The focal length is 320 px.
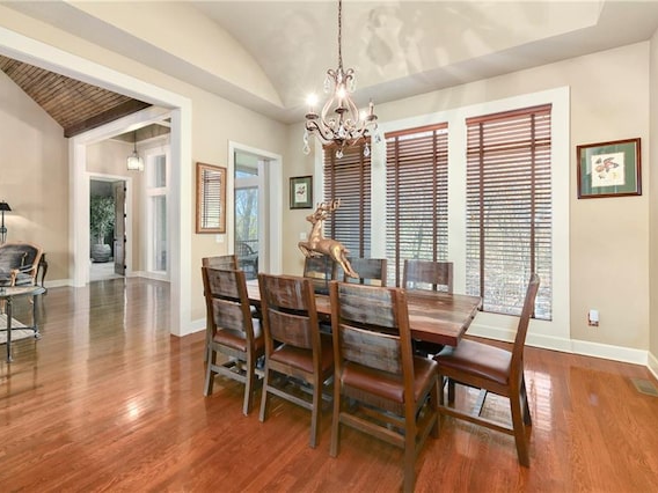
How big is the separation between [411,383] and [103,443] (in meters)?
1.80

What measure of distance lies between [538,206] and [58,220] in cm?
845

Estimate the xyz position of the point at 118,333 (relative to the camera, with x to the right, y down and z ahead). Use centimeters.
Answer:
(-247, 103, 372)

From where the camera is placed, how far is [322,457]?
176cm

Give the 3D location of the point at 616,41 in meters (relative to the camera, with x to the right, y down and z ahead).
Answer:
(2.59, -1.85, 2.95)

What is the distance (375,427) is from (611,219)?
3.09 metres

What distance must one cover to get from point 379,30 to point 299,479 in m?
3.92

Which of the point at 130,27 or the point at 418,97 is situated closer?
the point at 130,27

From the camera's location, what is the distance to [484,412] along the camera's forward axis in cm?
222

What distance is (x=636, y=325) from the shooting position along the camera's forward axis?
9.98ft

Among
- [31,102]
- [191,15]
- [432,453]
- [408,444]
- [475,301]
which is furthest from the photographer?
[31,102]

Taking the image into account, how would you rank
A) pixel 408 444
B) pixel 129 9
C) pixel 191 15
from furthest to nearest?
pixel 191 15, pixel 129 9, pixel 408 444

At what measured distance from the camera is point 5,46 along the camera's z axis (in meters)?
2.45

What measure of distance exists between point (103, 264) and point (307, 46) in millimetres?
9376

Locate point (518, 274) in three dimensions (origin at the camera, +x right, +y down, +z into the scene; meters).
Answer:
(2.05, 0.31, 3.53)

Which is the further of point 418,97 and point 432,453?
point 418,97

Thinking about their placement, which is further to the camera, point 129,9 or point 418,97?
point 418,97

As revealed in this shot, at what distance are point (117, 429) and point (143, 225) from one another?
7211mm

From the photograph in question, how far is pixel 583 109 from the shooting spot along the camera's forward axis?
3.21 meters

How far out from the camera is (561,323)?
3353mm

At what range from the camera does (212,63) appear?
355 cm

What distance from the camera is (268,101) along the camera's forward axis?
4299 mm

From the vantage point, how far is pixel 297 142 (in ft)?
16.8
